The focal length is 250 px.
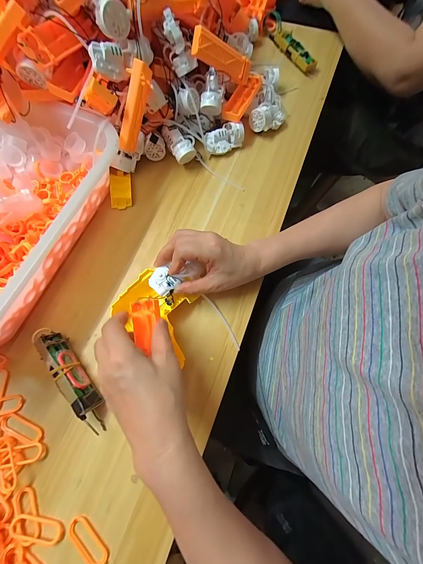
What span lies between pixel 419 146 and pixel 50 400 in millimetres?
950

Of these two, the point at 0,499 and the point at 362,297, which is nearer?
the point at 362,297

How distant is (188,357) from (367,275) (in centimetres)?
23.0

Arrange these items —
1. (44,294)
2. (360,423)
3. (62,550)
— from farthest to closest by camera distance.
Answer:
(44,294) > (62,550) > (360,423)

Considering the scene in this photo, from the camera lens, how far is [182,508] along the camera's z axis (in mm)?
185

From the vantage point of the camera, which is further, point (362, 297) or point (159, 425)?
point (362, 297)

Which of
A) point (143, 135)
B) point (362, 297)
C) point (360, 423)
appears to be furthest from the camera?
point (143, 135)

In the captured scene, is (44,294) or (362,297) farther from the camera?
(44,294)

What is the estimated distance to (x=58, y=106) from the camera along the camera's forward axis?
0.357m

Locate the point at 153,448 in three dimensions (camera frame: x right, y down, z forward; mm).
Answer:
(-46, 130, 195)

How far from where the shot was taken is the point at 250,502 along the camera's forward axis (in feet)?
1.670

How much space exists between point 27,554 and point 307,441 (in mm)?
320

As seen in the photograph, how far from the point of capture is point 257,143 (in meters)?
0.461

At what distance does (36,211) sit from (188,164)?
24.7 cm

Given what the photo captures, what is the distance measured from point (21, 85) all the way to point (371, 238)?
0.480 m

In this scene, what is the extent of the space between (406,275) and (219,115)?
39.7cm

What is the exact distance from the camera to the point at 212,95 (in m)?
0.392

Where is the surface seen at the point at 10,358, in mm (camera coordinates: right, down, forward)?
(-266, 102, 330)

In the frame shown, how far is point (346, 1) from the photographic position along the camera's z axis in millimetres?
506

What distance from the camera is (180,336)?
1.121 ft

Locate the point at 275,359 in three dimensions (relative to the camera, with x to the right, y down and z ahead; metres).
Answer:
(0.091, 0.110, 0.354)

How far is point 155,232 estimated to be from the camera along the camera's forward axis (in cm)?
39.4

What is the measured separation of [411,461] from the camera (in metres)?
0.155
